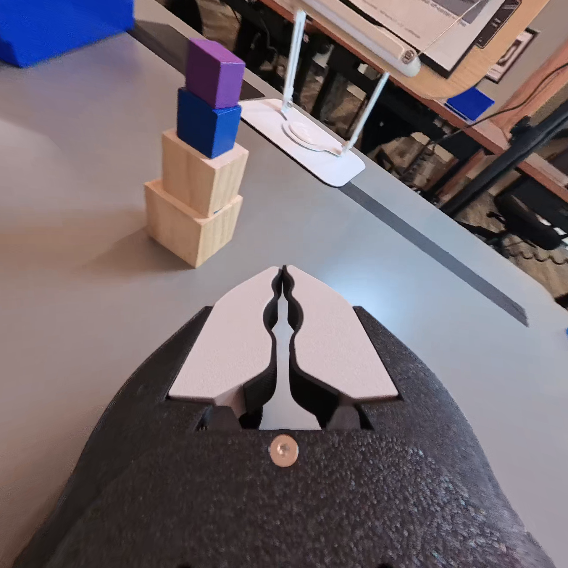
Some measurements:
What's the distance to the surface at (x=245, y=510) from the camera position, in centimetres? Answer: About 4 centimetres from the camera.
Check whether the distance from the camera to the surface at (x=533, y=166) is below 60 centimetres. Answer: No
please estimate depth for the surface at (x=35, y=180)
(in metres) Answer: About 0.19 metres.
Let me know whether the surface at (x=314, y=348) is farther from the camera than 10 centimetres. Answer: No
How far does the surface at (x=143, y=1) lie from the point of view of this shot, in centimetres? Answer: Somewhere near 50 centimetres.
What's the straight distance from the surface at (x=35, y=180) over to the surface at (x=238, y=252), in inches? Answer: Looks like 7 inches.
